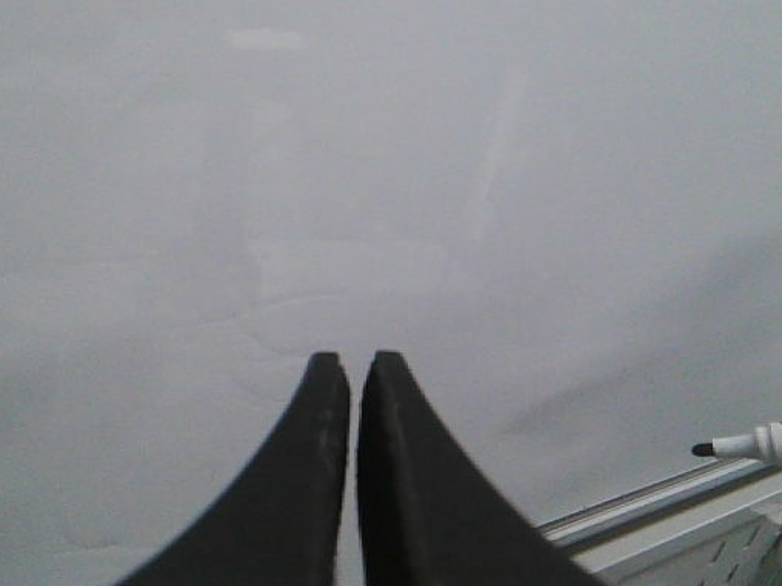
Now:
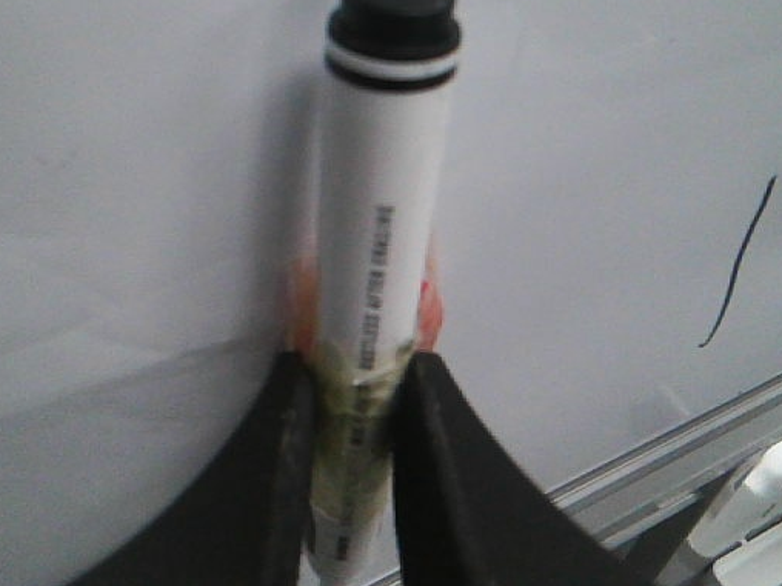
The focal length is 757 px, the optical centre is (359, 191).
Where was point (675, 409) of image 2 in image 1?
[535, 504]
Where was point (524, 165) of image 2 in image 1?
[435, 280]
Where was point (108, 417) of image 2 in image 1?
[223, 384]
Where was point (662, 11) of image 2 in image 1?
[497, 213]
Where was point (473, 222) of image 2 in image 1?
[409, 307]
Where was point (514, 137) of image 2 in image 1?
[431, 264]
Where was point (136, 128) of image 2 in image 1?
[283, 229]
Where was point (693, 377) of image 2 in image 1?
[544, 474]
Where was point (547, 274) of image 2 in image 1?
[446, 352]
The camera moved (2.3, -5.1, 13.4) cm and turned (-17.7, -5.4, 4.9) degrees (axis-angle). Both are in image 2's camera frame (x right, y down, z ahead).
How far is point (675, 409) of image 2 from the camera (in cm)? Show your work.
Same point in image 1: (535, 504)
Lens distortion: small
With the camera's turn undone = (535, 504) rotated by (17.7, 5.4, -4.9) degrees = (612, 241)
Shift in y = 241 - 409 = -168 px
Pixels from centre = 241 - 191 = 50 px
Depth = (focal length * move down - pixels from centre * move ahead) / shift = (757 * (-5.1) - 50 * 13.4) / (-168) = (-3860.7 - 670) / (-168) = -4530.7 / (-168) = 27.0 cm
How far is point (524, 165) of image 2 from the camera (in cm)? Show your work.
Same point in image 1: (435, 280)
Lens distortion: small
With the camera's turn undone = (435, 280) rotated by (17.7, 5.4, -4.9) degrees = (507, 33)
Shift in y = 33 - 165 = -132 px
Pixels from centre = 33 - 191 = -158 px
Depth = (focal length * move down - pixels from centre * move ahead) / shift = (757 * (-5.1) - (-158) * 13.4) / (-132) = (-3860.7 - (-2117.2)) / (-132) = -1743.5 / (-132) = 13.2 cm
